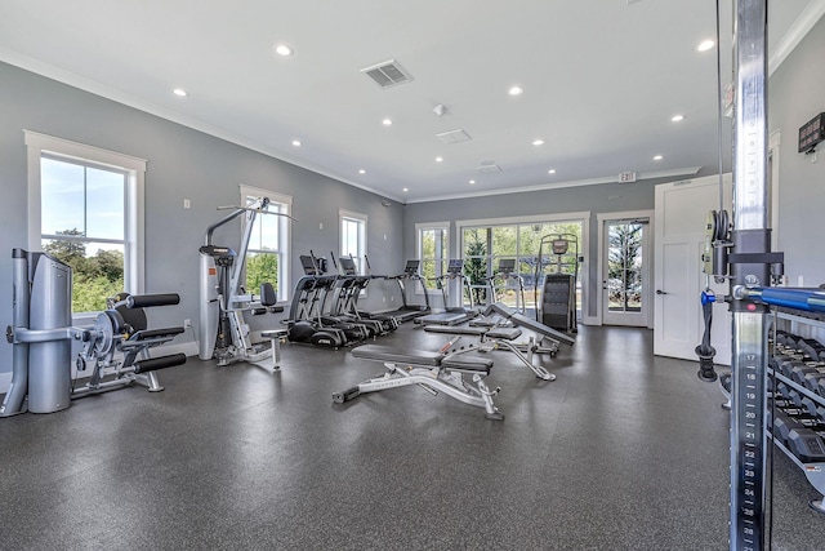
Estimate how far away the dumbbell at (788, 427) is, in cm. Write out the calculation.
Edge pixels: (774, 412), (797, 436)
Physical size ≈ 19.5 cm
Size in pixels = √((797 − 774)² + (436 − 412)²) = 33 px
Focal length ≈ 370 px
Depth = focal length × physical size ÷ size in pixels = 370 × 19.5 ÷ 33 = 218.6 cm
